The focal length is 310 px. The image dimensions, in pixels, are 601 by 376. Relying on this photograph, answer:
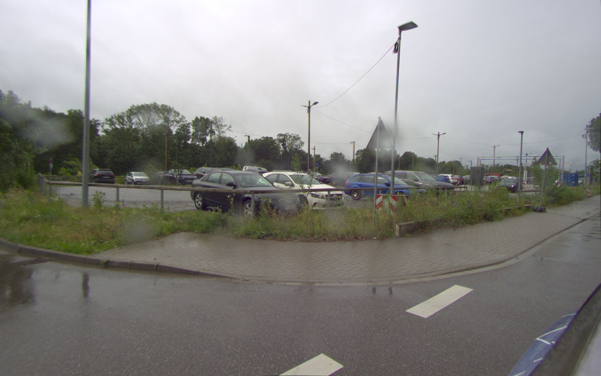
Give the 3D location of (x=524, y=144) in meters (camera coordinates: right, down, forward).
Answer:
(15.17, -2.57, 20.71)

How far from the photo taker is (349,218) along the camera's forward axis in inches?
343

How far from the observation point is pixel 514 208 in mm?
13061

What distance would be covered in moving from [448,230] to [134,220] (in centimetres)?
816

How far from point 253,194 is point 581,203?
77.5ft

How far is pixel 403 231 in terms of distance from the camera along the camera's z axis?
7.72m

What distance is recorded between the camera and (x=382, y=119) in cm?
803

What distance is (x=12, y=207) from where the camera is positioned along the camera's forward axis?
332 inches

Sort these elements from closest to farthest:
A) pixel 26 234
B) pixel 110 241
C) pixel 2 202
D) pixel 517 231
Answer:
pixel 110 241
pixel 26 234
pixel 517 231
pixel 2 202

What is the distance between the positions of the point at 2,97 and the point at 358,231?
16370 millimetres

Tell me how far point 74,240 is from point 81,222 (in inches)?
36.4

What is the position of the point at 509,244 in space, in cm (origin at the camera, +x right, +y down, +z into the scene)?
(489, 132, 715)

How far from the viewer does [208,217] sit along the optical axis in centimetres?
786

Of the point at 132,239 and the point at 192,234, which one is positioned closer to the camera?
the point at 132,239

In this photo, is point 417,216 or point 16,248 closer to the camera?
point 16,248

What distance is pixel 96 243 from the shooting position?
635cm

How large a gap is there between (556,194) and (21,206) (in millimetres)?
27423

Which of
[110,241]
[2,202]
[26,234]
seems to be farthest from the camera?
[2,202]

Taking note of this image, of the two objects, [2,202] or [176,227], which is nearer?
[176,227]

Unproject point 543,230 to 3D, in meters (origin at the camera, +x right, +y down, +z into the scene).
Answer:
(7.14, 1.28, 8.97)

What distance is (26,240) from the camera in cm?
657

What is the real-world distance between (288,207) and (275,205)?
937 mm

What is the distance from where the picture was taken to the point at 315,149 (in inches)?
2490
